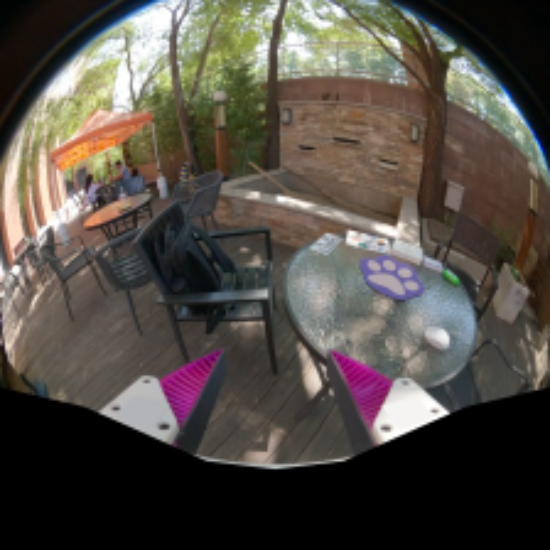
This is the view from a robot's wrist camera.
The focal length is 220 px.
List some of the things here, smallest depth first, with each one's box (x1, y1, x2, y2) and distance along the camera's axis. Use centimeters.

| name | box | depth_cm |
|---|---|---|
| white computer mouse | [425, 327, 449, 351] | 46.0 |
| green marker | [442, 270, 459, 285] | 70.6 |
| purple paw print mat | [361, 255, 425, 300] | 72.2 |
| black metal chair | [133, 201, 277, 373] | 78.6 |
| black backpack | [155, 223, 236, 334] | 82.4 |
| round wooden table | [83, 194, 152, 241] | 134.5 |
| black metal chair | [172, 172, 223, 231] | 186.5 |
| wooden lamp post | [214, 91, 228, 179] | 257.3 |

